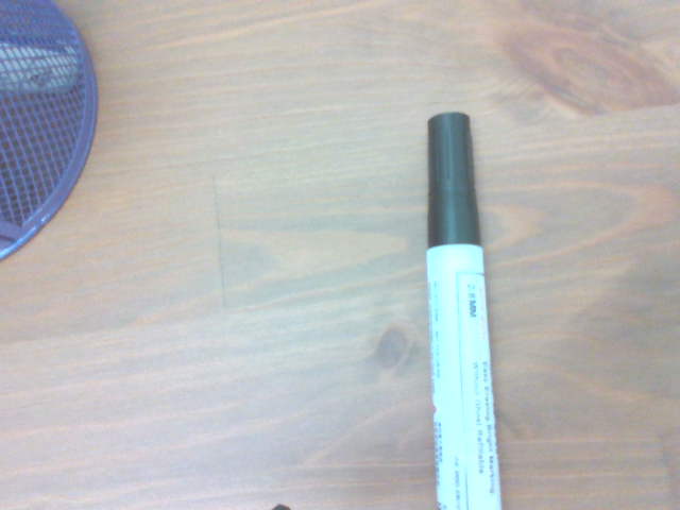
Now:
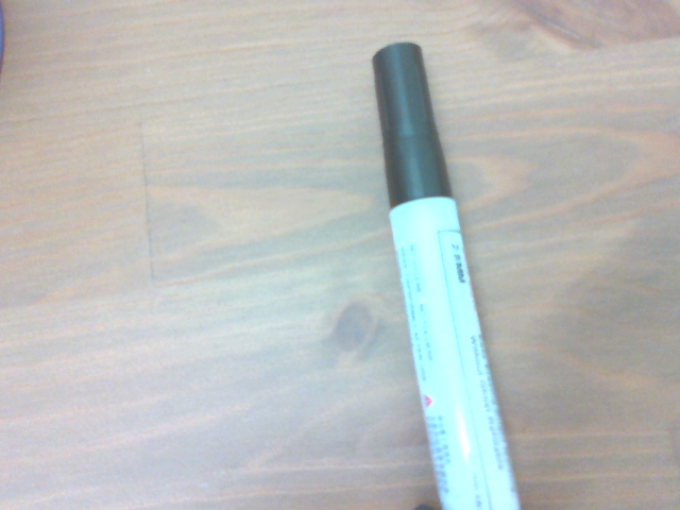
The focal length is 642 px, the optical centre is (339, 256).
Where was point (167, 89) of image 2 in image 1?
[236, 147]
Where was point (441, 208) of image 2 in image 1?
[467, 253]
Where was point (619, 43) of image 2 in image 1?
[619, 109]
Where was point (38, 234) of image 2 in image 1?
[129, 268]
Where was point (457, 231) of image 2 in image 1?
[476, 272]
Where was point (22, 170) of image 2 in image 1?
[116, 214]
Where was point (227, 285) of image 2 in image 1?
[287, 312]
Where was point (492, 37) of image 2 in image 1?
[510, 104]
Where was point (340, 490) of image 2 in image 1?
[382, 485]
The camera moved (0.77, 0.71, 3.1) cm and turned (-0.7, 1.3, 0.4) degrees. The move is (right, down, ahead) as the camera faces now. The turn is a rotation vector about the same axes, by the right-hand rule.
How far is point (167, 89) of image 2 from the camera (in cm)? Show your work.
In image 1: (236, 147)
Lens distortion: small
Corrected for the turn = (236, 147) rotated by (0.7, -1.3, -0.4) degrees = (220, 139)
Shift in x = 220 − 167 = 53 px
Pixels from centre = 220 − 339 = -119 px
Depth = (focal length × move right − pixels from centre × move ahead) / shift = (642 × 0.77 − (-119) × 3.1) / 53 = (494.34 − (-368.9)) / 53 = 863.24 / 53 = 16.3 cm
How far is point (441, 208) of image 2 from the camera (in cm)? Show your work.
In image 1: (467, 253)
Lens distortion: small
Corrected for the turn = (467, 253) rotated by (0.7, -1.3, -0.4) degrees = (452, 244)
Shift in y = 244 − 208 = 36 px
Pixels from centre = 244 − 256 = -12 px
Depth = (focal length × move down − pixels from centre × move ahead) / shift = (642 × 0.71 − (-12) × 3.1) / 36 = (455.82 − (-37.2)) / 36 = 493.02 / 36 = 13.7 cm
